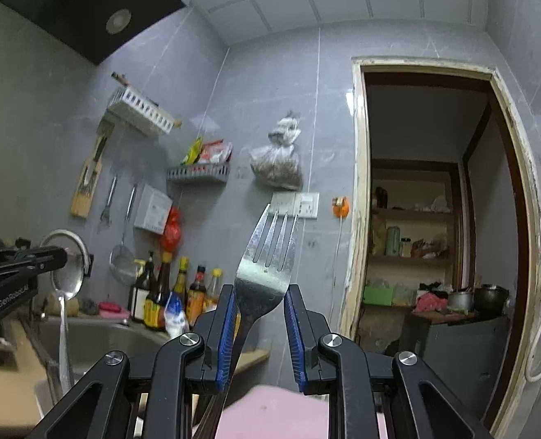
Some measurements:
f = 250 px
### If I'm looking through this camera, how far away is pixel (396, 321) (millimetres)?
1696

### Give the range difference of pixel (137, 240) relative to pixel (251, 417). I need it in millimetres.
561

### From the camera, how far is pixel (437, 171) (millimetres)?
1845

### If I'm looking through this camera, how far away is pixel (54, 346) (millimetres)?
419

